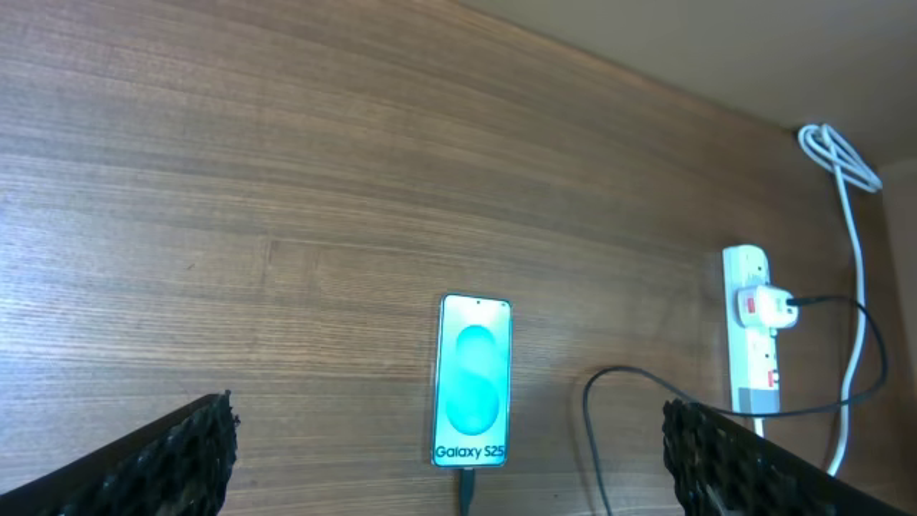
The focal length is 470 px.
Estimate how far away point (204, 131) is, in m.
0.363
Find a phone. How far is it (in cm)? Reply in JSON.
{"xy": [476, 317], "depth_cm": 42.1}
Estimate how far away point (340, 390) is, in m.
0.368
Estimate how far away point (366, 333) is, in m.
0.385
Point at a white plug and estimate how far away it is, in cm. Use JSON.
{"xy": [765, 310], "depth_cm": 52.2}
